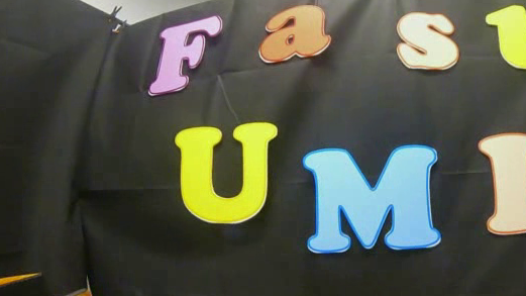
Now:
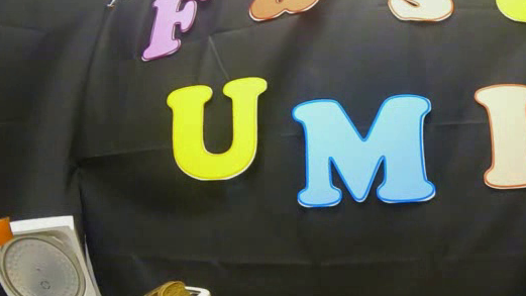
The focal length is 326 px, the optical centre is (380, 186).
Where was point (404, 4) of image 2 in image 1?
[412, 51]
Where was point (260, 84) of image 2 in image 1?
[271, 130]
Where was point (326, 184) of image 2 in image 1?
[336, 231]
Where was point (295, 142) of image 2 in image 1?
[305, 190]
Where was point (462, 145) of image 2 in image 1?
[467, 194]
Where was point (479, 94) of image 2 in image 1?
[482, 144]
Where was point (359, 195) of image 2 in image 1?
[368, 242]
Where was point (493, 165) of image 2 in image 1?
[495, 212]
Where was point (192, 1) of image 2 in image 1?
[200, 36]
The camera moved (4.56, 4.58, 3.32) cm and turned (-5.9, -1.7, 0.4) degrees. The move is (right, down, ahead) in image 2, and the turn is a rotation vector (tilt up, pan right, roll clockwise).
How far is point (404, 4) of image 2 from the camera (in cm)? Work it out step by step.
Same point in image 1: (412, 51)
Lens distortion: too large to triangulate
Depth by eye ≈ 75.9 cm
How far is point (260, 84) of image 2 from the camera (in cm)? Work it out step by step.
Same point in image 1: (271, 130)
Lens distortion: too large to triangulate
Depth by eye ≈ 75.9 cm
